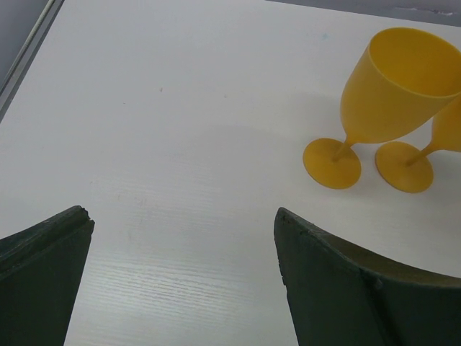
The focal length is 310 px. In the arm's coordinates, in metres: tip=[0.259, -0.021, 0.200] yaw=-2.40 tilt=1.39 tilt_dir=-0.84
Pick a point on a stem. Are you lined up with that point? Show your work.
Stem: pixel (429, 149)
Spot straight below the gripper: (177, 284)
Offset right in the image ≈ 0.277 m
Offset up in the image ≈ 0.137 m
Image right, in the arm's axes = (cos(yaw), sin(yaw)) = (cos(-2.40), sin(-2.40)) = (-0.737, -0.675)
Image up, in the arm's axes = (-sin(yaw), cos(yaw)) = (0.675, -0.737)
Move = offset right × image right + offset up × image up = 0.277 × (-0.737, -0.675) + 0.137 × (0.675, -0.737) = (-0.112, -0.288) m
Goal = tip + move = (0.259, -0.021) + (-0.112, -0.288) = (0.147, -0.309) m
Distance to move = √((-0.112)² + (-0.288)²) = 0.309 m
Lined up (within 0.02 m)? 0.309 ≥ 0.02, so no
